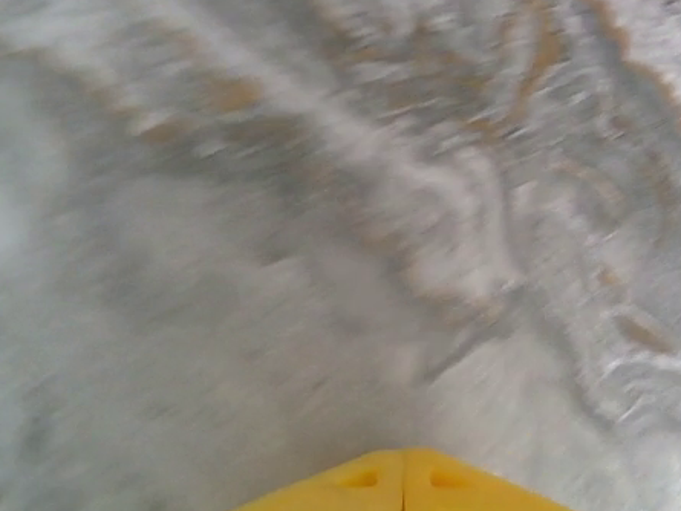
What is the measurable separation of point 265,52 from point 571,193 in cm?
5.4

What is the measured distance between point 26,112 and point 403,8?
0.175ft

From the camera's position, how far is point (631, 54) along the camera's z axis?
0.322 ft

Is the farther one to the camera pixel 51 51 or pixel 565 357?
pixel 565 357

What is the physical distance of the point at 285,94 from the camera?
8.7 centimetres

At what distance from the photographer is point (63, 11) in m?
0.08

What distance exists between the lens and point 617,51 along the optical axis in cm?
9.7

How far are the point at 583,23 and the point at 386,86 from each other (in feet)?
0.12

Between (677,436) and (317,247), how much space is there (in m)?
0.08

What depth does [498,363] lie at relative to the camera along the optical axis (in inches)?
3.85

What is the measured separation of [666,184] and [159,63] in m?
0.09

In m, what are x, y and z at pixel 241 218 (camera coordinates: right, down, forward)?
(-0.014, -0.005, 0.087)

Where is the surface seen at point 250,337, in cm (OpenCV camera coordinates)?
(-1.3, 1.2, 8.9)

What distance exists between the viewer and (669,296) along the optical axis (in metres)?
0.10

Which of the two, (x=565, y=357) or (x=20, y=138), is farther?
(x=565, y=357)

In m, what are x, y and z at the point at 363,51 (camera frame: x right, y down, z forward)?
(0.003, -0.030, 0.088)

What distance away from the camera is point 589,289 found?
10.0 cm

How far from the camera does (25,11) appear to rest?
7.9cm

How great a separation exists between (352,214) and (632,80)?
0.178 ft

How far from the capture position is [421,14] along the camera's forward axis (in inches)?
3.53
